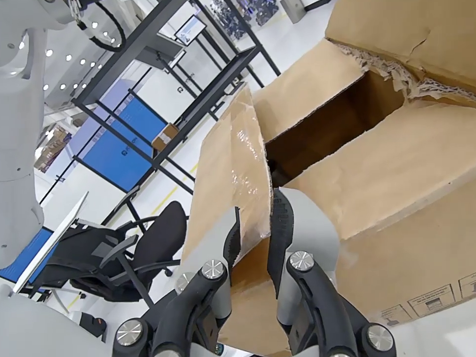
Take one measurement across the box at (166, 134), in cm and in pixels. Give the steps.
True size ≈ 16.5 cm
Opposite edges: (154, 149), (174, 126)
Apparent size = √((174 - 154)² + (149 - 126)²) = 30 px
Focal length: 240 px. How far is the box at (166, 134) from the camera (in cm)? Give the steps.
Distance = focal length × true size / apparent size = 240 × 16.5 / 30 = 132.0 cm
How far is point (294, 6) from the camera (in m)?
3.626
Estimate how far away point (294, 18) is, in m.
3.745
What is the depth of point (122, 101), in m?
3.520
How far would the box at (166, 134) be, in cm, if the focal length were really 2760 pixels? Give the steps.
Distance = focal length × true size / apparent size = 2760 × 16.5 / 30 = 1518.0 cm
